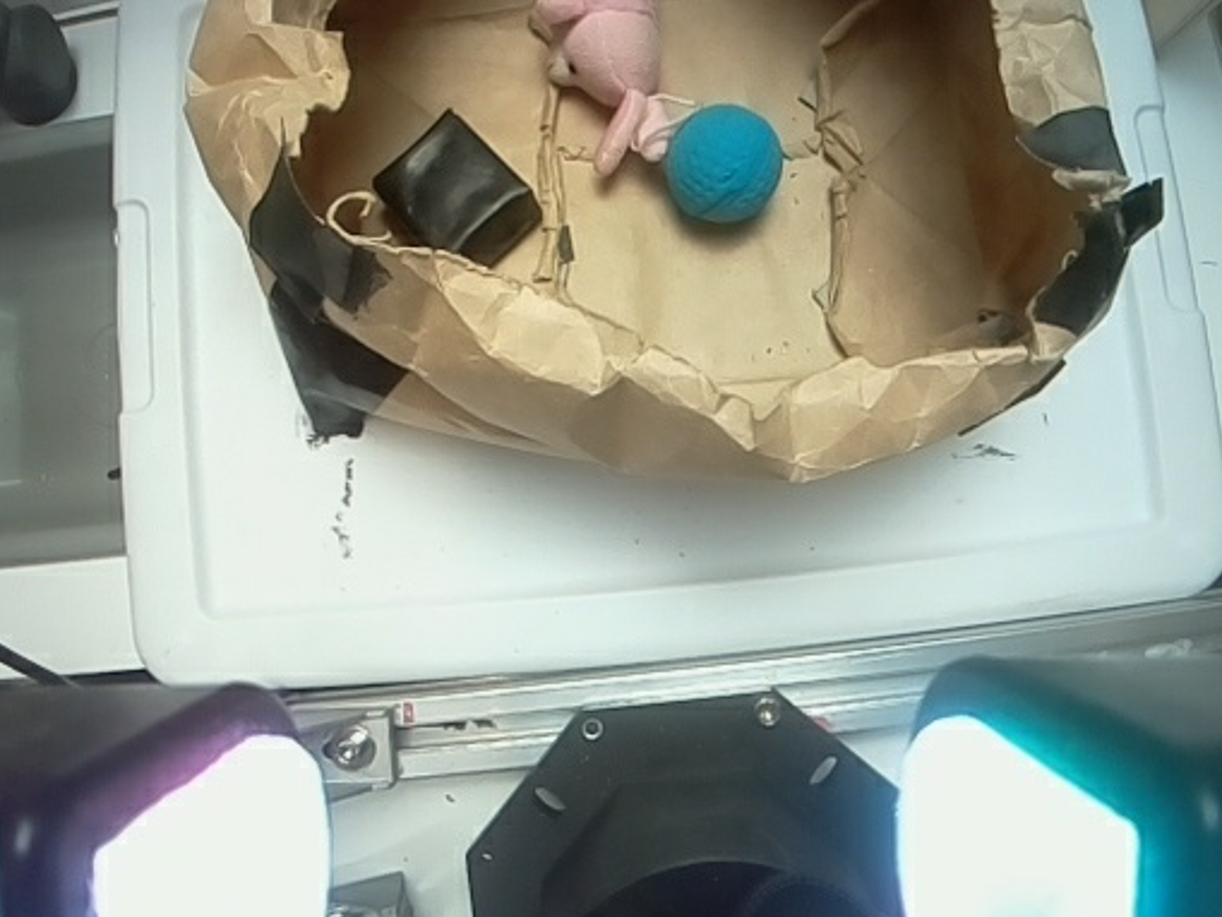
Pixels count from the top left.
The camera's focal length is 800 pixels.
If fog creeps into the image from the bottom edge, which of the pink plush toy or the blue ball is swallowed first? the blue ball
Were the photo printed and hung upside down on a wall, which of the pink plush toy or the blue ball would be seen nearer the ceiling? the blue ball
